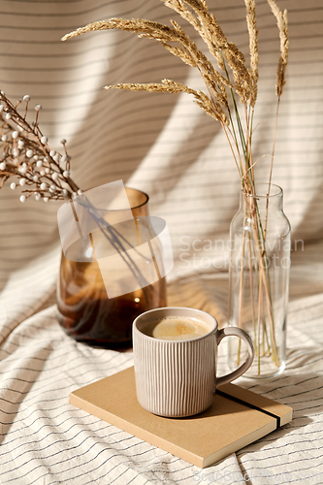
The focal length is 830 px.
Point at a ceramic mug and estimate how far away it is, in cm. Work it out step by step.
Pixel: (180, 364)
Edge pixels: (137, 396), (236, 327)
Apparent span = sqrt((236 - 137)**2 + (396 - 327)**2) = 121 px
Actual span ~ 12.4 cm
Distance from the camera = focal length * actual span / apparent span = 830 * 12.4 / 121 = 85.1 cm
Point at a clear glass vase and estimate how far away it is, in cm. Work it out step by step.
Pixel: (259, 278)
Edge pixels: (259, 377), (261, 183)
Apparent span = sqrt((261 - 259)**2 + (377 - 183)**2) = 194 px
Actual span ~ 23.0 cm
Distance from the camera = focal length * actual span / apparent span = 830 * 23.0 / 194 = 98.4 cm
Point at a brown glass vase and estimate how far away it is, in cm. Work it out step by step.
Pixel: (94, 299)
Edge pixels: (86, 343), (143, 192)
Apparent span = sqrt((143 - 86)**2 + (343 - 192)**2) = 161 px
Actual span ~ 20.2 cm
Distance from the camera = focal length * actual span / apparent span = 830 * 20.2 / 161 = 104.1 cm
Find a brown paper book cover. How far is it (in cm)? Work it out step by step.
Pixel: (192, 431)
Edge pixels: (70, 402), (285, 423)
Apparent span = sqrt((285 - 70)**2 + (423 - 402)**2) = 216 px
Actual span ~ 22.5 cm
Distance from the camera = focal length * actual span / apparent span = 830 * 22.5 / 216 = 86.5 cm
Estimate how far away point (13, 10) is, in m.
1.175
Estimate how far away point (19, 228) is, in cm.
128.7
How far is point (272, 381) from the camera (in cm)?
97.7
